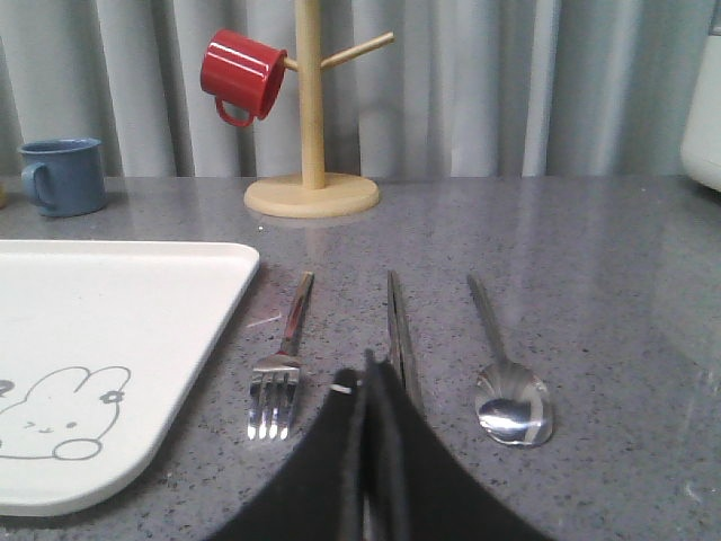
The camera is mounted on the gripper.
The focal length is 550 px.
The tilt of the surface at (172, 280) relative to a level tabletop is 0°.
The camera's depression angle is 24°.
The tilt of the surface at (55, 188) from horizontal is 88°.
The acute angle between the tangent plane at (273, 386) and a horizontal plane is 18°.
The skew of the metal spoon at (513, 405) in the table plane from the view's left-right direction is 82°.
